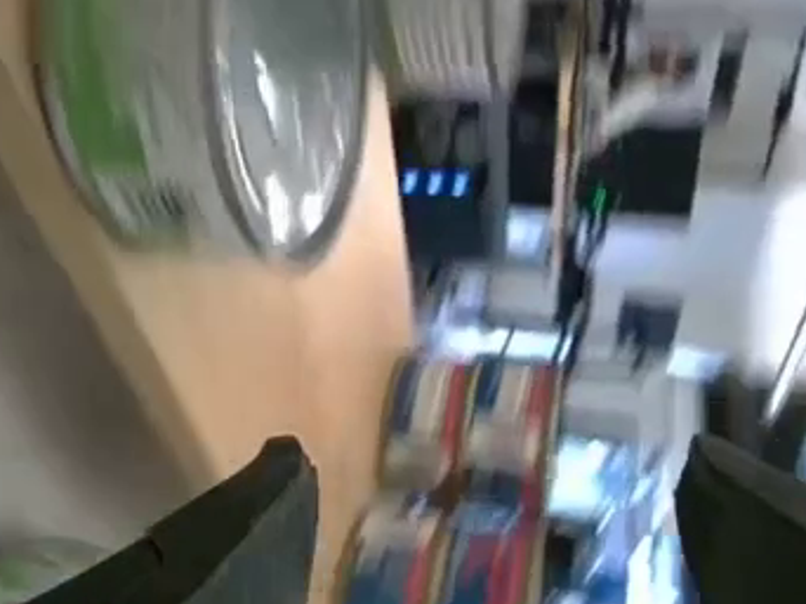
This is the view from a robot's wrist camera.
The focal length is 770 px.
Lateral offset direction of the shelved tin at (217,79) relative to the TCP: left or right?
Left.
Measured only along the gripper's pointing direction, how far away from the fingertips is the shelved tin at (217,79)?
31 mm.
